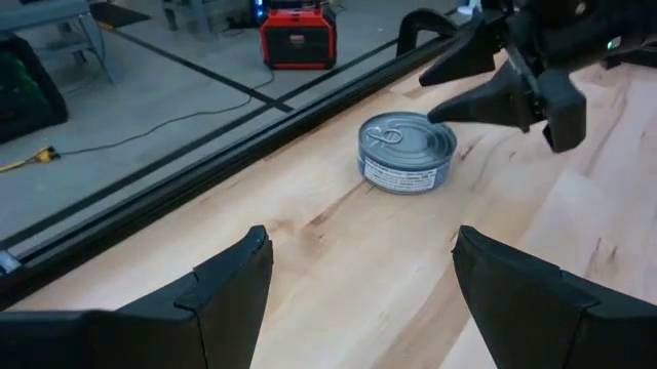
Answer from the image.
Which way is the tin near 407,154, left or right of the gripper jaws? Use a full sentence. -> Aligning the TCP with the tin near 407,154 requires a shift to the right.
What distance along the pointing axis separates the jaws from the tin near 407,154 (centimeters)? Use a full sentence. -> The forward offset of the tin near 407,154 from the gripper's fingertips along the approach axis is 18.5 centimeters.
